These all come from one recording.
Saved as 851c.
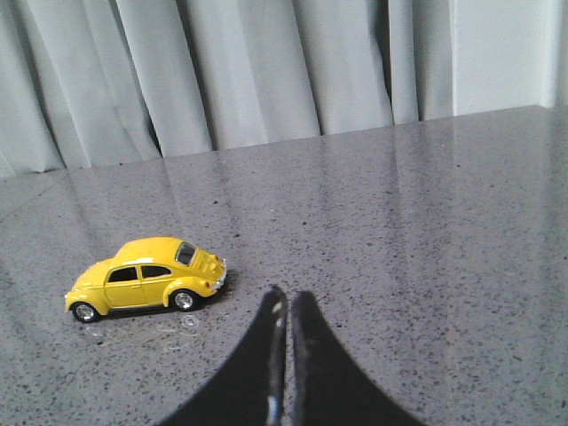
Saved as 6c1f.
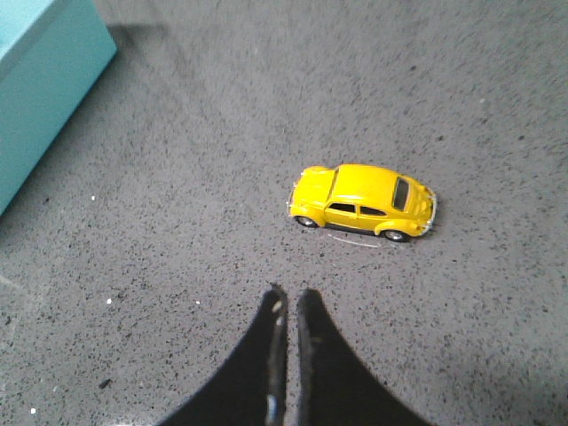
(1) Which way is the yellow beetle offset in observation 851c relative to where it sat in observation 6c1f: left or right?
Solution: left
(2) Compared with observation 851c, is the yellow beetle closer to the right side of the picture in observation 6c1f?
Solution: yes
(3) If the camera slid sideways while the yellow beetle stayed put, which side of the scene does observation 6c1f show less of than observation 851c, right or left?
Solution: right
